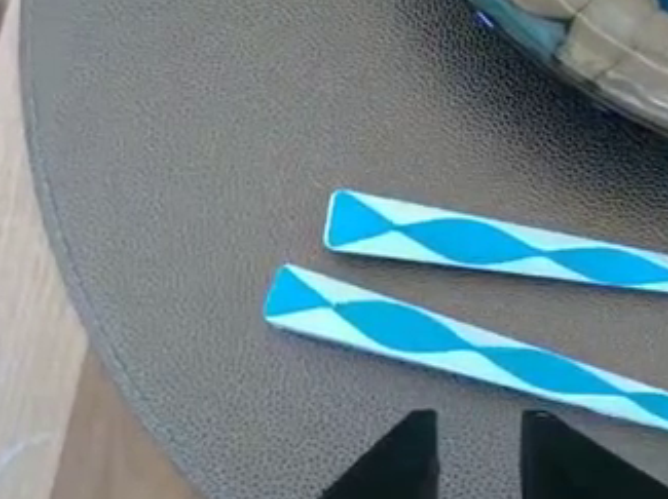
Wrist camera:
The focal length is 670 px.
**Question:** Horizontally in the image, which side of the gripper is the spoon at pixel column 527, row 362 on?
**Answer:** right

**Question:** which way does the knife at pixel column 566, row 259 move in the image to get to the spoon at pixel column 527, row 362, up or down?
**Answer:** down

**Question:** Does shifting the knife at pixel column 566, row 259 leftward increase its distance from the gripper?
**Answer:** no

